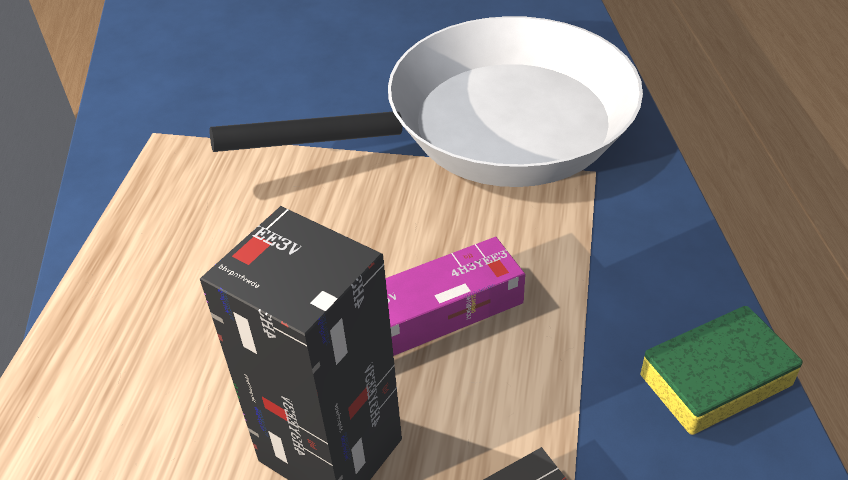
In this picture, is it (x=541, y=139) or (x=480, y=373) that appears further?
(x=541, y=139)

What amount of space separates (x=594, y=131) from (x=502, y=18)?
16.7 centimetres

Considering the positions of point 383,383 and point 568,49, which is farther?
point 568,49

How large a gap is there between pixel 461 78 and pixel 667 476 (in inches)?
18.79

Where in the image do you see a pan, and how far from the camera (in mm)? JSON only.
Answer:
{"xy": [488, 102], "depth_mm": 896}

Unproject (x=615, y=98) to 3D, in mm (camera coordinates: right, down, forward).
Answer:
(187, -138, 869)

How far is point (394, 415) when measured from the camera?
0.600 metres

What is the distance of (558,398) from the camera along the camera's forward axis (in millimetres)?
649

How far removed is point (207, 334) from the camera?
2.309ft

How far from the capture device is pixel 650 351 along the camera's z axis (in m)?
0.641

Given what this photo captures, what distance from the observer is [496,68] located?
936mm

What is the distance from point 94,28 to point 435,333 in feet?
7.256

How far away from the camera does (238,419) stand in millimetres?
647

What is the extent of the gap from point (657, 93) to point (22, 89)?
1471mm

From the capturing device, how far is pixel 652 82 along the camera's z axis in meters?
2.276

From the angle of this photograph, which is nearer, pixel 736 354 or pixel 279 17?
pixel 736 354

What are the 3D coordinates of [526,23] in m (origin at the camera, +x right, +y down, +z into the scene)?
(0.107, -0.225, 0.928)

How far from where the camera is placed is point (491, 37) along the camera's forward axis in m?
0.933
